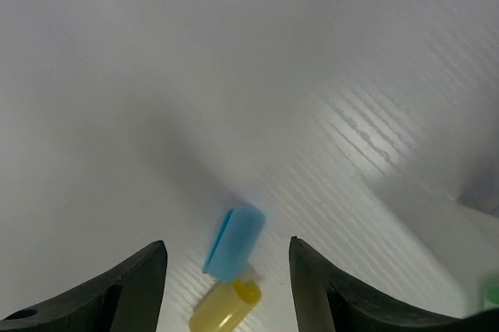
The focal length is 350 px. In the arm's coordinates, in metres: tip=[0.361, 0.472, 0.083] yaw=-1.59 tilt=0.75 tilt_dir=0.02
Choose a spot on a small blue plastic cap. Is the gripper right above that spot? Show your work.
Small blue plastic cap: pixel (236, 236)
Going straight down, the gripper lands at: (231, 230)
Offset right in the image ≈ 0.002 m
Offset up in the image ≈ -0.003 m
Image right, in the arm's axes = (cos(yaw), sin(yaw)) = (cos(-1.59), sin(-1.59)) = (-0.019, -1.000)
Image up, in the arm's axes = (-sin(yaw), cos(yaw)) = (1.000, -0.019)
Move = offset right × image right + offset up × image up = 0.002 × (-0.019, -1.000) + (-0.003) × (1.000, -0.019) = (-0.003, -0.002) m
New position = tip + move = (0.361, 0.472) + (-0.003, -0.002) = (0.358, 0.470) m
Length of the move = √((-0.003)² + (-0.002)²) = 0.004 m
Lined up (within 0.02 m)? 0.004 < 0.02, so yes
